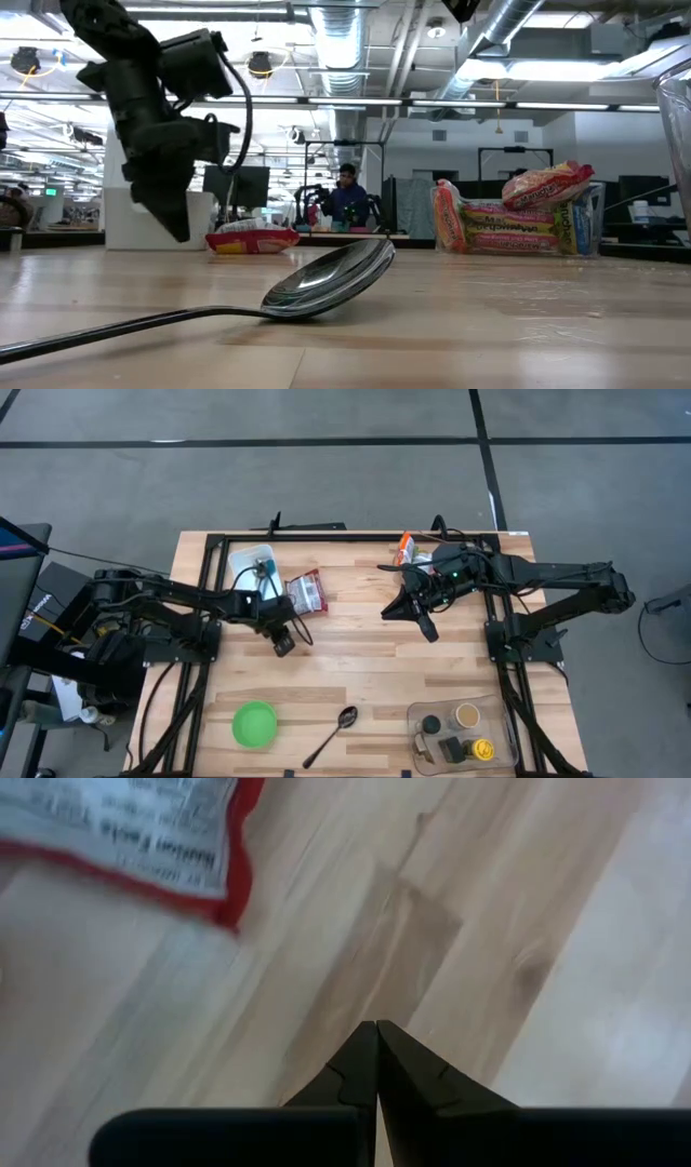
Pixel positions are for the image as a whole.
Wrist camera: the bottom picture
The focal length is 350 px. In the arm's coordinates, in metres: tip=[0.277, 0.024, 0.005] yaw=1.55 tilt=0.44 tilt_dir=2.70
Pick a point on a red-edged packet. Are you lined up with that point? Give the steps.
Red-edged packet: pixel (140, 832)
Spot straight below the gripper: (365, 1030)
Offset right in the picture ≈ -0.064 m
Offset up in the picture ≈ 0.052 m
Picture right, in the arm's axes = (cos(yaw), sin(yaw)) = (cos(1.55), sin(1.55)) = (0.021, 1.000)
Picture up, in the arm's axes = (-sin(yaw), cos(yaw)) = (-1.000, 0.021)
Move = offset right · picture right + offset up · picture up = -0.064 · (0.021, 1.000) + 0.052 · (-1.000, 0.021) = (-0.053, -0.063) m
Target = tip + move = (0.277, 0.024) + (-0.053, -0.063) = (0.224, -0.039) m
Distance to move = √((-0.053)² + (-0.063)²) = 0.082 m
Lined up (within 0.02 m)? 0.082 ≥ 0.02, so no
